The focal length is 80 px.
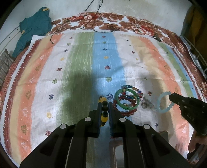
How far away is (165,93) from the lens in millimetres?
162

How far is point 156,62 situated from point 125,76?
225 mm

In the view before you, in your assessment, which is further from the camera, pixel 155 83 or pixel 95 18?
pixel 95 18

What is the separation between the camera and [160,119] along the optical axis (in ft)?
0.677

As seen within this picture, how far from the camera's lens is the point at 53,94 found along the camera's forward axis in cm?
21.8

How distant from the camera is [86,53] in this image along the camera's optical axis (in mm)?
324

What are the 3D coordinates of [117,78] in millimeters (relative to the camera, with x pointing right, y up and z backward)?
(44, 24, -270)

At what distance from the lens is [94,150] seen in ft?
0.500

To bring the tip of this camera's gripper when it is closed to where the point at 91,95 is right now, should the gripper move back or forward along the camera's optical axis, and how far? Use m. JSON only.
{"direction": "forward", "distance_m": 0.103}

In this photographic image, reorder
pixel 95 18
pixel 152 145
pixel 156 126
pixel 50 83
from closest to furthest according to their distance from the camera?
pixel 152 145
pixel 156 126
pixel 50 83
pixel 95 18

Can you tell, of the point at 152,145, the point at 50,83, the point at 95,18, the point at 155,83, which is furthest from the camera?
the point at 95,18

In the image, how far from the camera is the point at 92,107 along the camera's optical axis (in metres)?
0.216

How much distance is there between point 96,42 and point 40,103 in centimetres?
37.4

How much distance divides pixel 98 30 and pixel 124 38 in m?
0.198

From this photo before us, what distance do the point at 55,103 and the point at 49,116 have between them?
46 millimetres

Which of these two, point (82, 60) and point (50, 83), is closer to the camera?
point (50, 83)

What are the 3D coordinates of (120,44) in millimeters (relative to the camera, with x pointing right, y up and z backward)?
(83, 223, -384)

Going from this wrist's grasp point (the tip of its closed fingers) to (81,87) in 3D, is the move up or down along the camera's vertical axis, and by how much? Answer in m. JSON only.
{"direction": "up", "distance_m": 0.028}

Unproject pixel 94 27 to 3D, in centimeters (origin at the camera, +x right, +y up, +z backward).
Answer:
(-8.0, 44.4, -48.5)

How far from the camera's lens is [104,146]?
0.537ft

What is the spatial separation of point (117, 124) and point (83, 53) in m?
0.328

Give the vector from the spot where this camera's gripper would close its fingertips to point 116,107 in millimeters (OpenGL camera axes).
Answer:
(32, -28, -90)

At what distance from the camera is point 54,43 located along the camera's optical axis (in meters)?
0.360

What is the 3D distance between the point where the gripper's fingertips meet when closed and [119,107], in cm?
10.7

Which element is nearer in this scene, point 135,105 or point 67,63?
point 135,105

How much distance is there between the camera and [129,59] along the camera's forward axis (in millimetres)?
326

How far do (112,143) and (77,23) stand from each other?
0.791 meters
